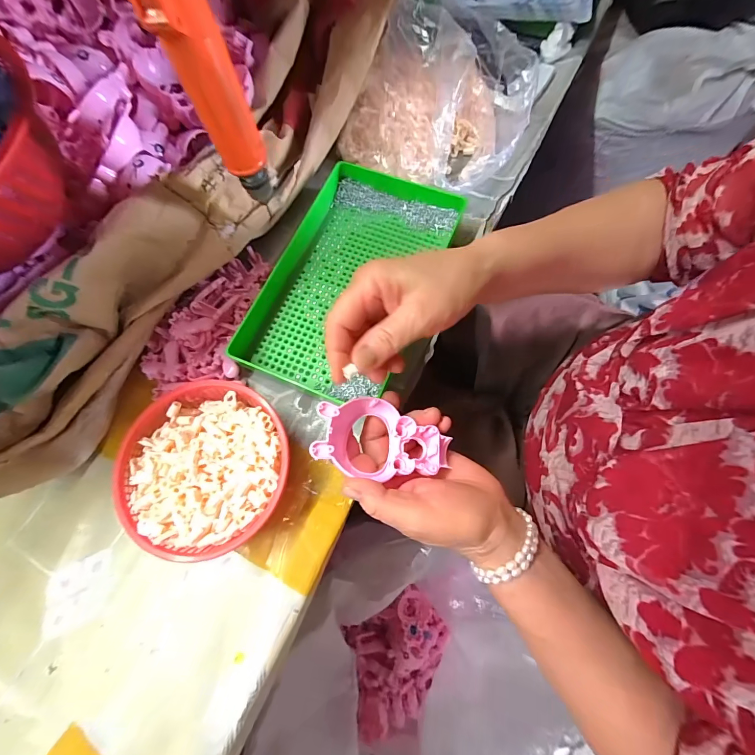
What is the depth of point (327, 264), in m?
0.346
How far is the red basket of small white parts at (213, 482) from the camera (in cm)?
30.4
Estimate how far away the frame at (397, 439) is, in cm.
26.3
